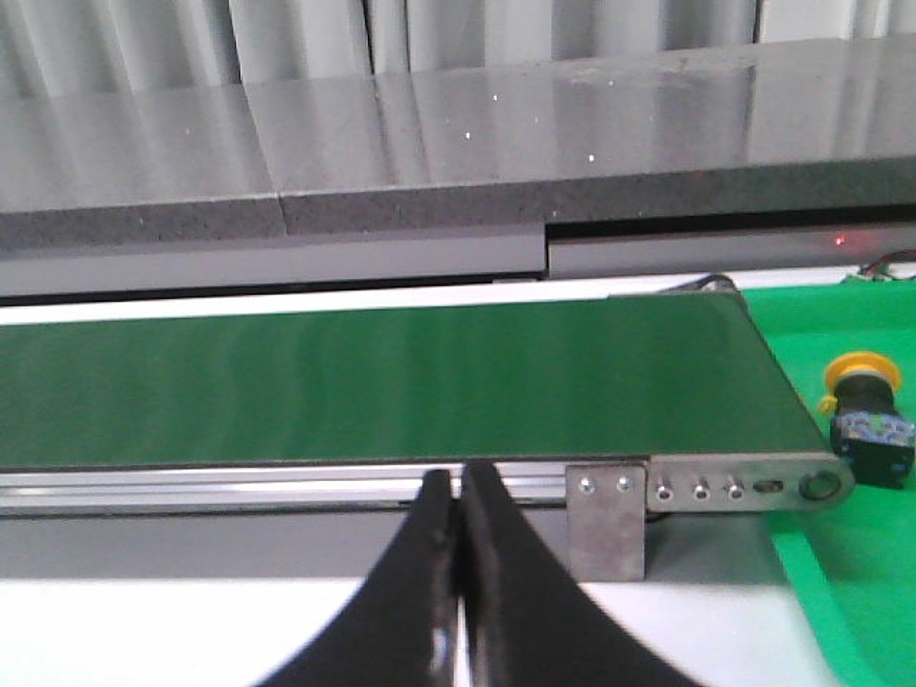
Taking depth into account, the metal bracket @ (606,517) and the green belt @ (372,379) are 0.135 m apart.
The distance from the camera to the green belt is 0.358 m.
The button @ (868,410) lies at a distance from the green tray @ (843,558) of about 0.081 m.
